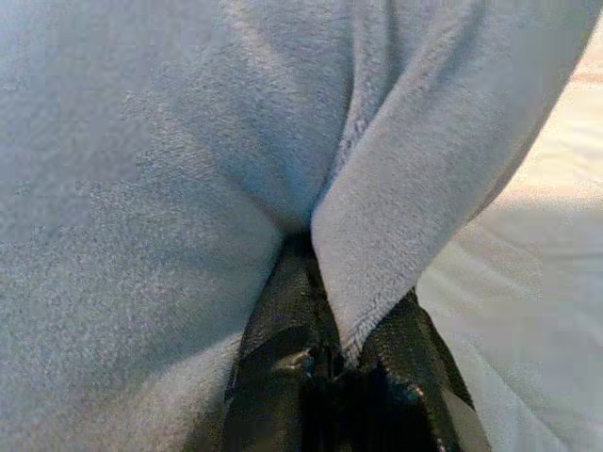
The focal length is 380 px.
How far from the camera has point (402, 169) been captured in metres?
0.07

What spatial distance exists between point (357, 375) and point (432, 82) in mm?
51

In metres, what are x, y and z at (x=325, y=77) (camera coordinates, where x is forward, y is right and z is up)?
(0.071, 0.005, 0.027)

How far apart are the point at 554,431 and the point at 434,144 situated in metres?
0.22

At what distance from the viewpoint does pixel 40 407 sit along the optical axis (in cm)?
6.0

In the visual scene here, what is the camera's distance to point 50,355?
6.0cm

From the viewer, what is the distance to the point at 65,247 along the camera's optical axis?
62 mm

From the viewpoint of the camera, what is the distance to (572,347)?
22.8 centimetres

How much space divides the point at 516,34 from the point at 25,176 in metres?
0.09

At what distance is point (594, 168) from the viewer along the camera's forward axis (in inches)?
12.79

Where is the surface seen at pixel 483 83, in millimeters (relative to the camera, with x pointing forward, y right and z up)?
(66, 32, 25)

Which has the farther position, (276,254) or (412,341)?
(276,254)

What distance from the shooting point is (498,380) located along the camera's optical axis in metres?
0.23

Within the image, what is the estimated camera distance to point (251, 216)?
0.252 ft

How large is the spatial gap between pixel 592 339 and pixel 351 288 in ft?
0.78

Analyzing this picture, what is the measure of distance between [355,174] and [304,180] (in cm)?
1.1

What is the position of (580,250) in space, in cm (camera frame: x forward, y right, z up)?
(27.3, 20.2, -1.9)

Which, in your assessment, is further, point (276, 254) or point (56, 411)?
point (276, 254)

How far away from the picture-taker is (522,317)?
25.4 cm
